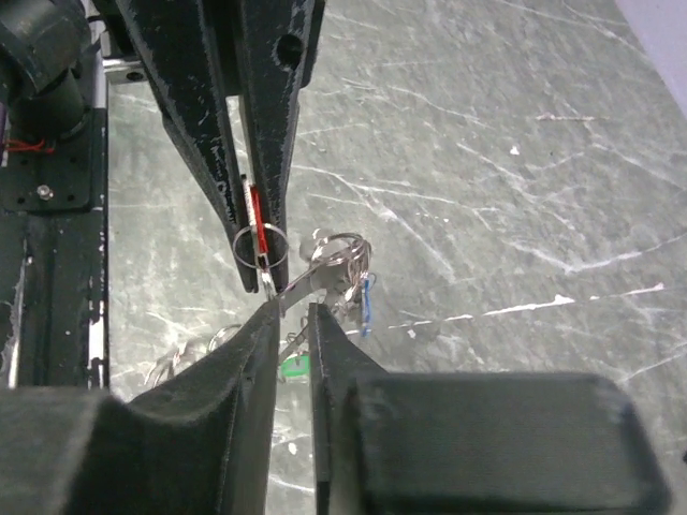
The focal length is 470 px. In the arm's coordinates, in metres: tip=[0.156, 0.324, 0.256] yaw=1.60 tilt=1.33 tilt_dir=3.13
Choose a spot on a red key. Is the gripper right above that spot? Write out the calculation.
Red key: pixel (259, 227)
Where the gripper would land: (260, 413)
Gap right in the picture: about -0.013 m
Gap up in the picture: about 0.024 m
Picture right, in the arm's axes = (cos(yaw), sin(yaw)) = (cos(1.60), sin(1.60)) = (-0.029, 1.000)
Picture up, in the arm's axes = (-sin(yaw), cos(yaw)) = (-1.000, -0.029)
Move = gap right * picture right + gap up * picture up = -0.013 * (-0.029, 1.000) + 0.024 * (-1.000, -0.029) = (-0.024, -0.014) m
New position = tip + move = (0.156, 0.324) + (-0.024, -0.014) = (0.132, 0.310) m
Length of the move = sqrt((-0.024)^2 + (-0.014)^2) = 0.028 m
Lined up (within 0.02 m)? 0.028 >= 0.02, so no
